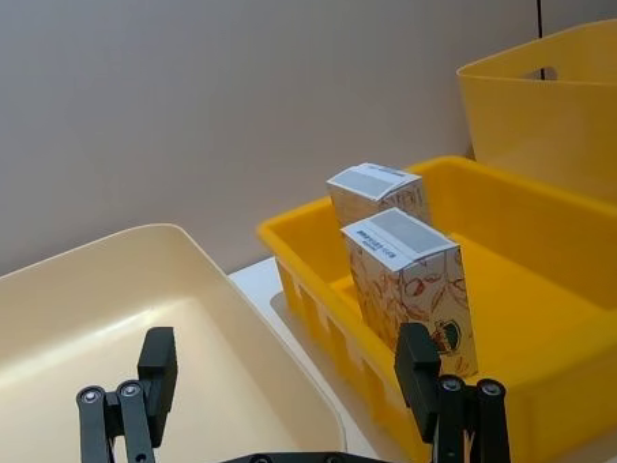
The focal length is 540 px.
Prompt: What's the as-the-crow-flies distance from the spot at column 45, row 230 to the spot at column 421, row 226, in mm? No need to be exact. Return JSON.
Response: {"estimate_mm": 312}

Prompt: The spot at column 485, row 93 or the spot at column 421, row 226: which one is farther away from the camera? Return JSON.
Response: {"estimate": "spot at column 485, row 93"}

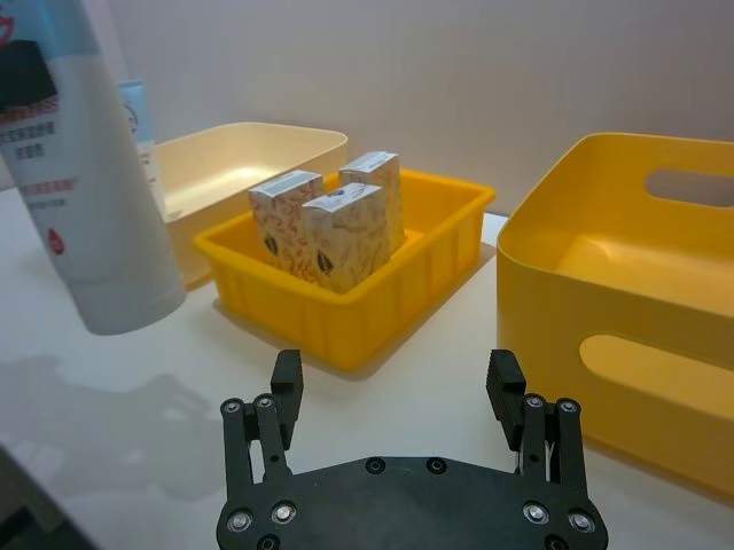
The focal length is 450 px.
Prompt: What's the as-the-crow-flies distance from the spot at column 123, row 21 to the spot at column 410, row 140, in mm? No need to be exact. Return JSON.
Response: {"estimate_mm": 593}

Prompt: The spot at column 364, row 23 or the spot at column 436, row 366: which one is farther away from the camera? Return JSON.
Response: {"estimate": "spot at column 364, row 23"}

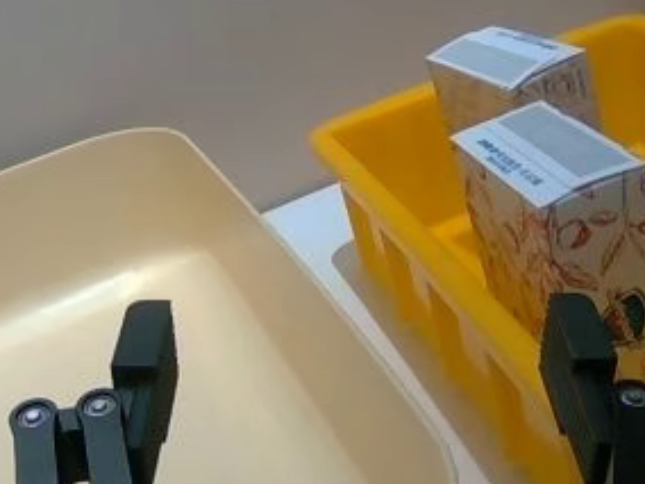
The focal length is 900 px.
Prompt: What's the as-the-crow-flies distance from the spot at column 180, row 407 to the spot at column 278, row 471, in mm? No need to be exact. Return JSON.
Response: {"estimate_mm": 62}

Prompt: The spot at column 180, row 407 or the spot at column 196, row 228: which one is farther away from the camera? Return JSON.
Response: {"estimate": "spot at column 196, row 228"}

